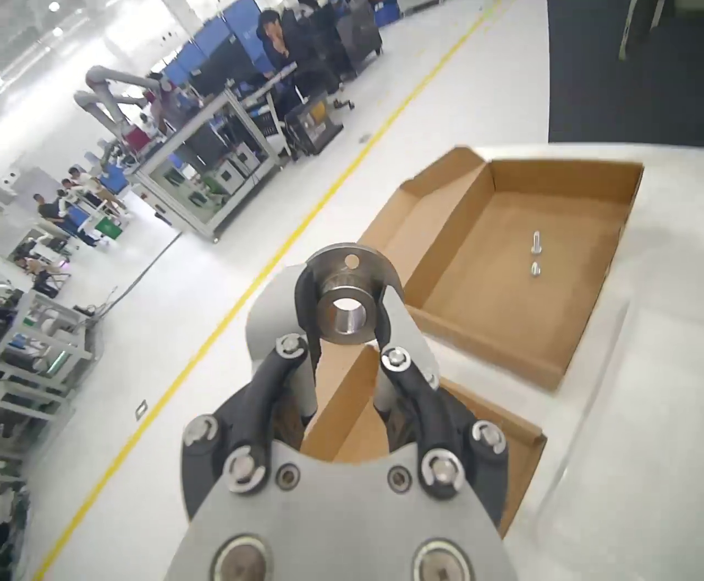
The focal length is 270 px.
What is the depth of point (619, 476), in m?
0.228
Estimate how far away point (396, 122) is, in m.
2.437
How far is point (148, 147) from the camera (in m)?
2.482
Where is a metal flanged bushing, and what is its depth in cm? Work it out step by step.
Position in the image: (350, 275)
Opposite edges: (349, 243), (365, 342)
Size in the image = sqrt((365 - 349)**2 + (342 - 243)**2) = 100 px
Physical size ~ 5.1 cm
Depth = focal length * physical size / size in the image = 270 * 5.1 / 100 = 13.8 cm
